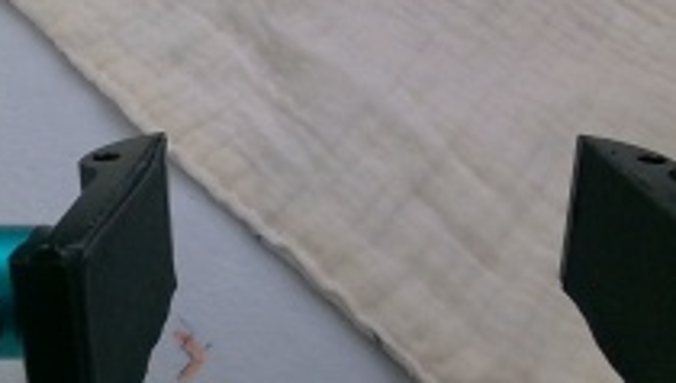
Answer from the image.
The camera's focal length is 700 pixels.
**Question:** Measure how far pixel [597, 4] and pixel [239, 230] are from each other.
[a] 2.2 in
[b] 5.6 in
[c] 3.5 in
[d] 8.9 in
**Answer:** b

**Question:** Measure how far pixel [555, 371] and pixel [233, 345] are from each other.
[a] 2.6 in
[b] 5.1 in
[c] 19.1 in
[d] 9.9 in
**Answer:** a

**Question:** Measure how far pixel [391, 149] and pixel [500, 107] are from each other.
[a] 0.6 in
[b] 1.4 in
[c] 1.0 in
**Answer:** b

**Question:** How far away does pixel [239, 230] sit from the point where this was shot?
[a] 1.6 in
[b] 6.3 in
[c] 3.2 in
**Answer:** b

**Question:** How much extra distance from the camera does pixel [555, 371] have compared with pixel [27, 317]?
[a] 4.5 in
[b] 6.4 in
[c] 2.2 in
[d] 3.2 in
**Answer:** d

